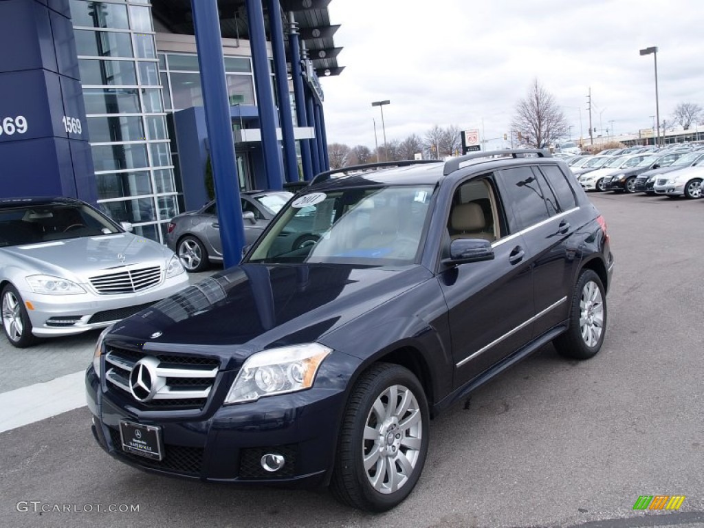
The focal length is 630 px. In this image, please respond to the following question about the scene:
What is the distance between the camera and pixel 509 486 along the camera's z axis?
3.32 m

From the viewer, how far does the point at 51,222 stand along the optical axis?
25.7 feet

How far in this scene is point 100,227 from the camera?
320 inches

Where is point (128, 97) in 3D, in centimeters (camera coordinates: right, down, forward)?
(-602, -447, 1692)

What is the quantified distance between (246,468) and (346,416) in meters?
0.50

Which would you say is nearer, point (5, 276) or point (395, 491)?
point (395, 491)

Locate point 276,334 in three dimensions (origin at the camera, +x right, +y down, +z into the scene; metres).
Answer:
(-0.36, 0.33, 2.95)

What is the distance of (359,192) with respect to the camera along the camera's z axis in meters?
4.43

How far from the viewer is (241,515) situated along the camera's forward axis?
322 cm

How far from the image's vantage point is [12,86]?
1091 cm

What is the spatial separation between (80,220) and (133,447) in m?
5.81

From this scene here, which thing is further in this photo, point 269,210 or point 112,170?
point 112,170

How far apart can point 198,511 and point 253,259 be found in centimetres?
186

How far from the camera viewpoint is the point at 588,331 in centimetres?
526

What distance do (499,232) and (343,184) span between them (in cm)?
118

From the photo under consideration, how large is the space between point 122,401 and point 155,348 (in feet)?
1.16

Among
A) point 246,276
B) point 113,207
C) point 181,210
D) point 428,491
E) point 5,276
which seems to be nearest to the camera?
point 428,491

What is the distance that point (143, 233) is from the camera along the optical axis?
17312 millimetres

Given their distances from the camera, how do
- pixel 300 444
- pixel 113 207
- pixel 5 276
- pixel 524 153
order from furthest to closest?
pixel 113 207 → pixel 5 276 → pixel 524 153 → pixel 300 444

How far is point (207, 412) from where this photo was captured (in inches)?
110

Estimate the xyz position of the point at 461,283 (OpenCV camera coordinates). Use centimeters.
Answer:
(65, 12, 374)

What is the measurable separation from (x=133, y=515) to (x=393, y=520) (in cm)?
136

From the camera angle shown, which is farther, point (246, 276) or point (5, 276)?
point (5, 276)
